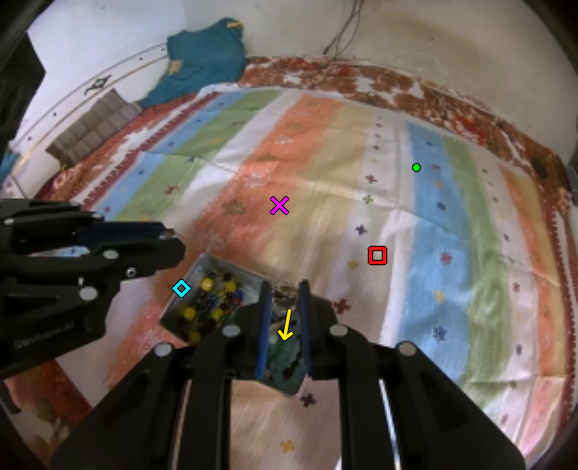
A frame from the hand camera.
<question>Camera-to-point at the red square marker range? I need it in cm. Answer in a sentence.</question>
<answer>The range from the camera to the point at the red square marker is 28.0 cm.</answer>
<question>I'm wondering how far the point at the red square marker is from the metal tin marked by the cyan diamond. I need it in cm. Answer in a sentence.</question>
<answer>Between the metal tin marked by the cyan diamond and the point at the red square marker, the distance is 24.0 cm.</answer>
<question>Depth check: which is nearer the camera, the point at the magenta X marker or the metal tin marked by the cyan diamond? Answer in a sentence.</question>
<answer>Between the point at the magenta X marker and the metal tin marked by the cyan diamond, the one more in the foreground is the metal tin marked by the cyan diamond.</answer>
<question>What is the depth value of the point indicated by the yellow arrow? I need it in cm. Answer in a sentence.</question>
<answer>From the look of it, the point indicated by the yellow arrow is 21.7 cm from the camera.</answer>
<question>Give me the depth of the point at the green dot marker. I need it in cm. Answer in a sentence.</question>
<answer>Measured from the camera, the point at the green dot marker is 38.7 cm away.</answer>
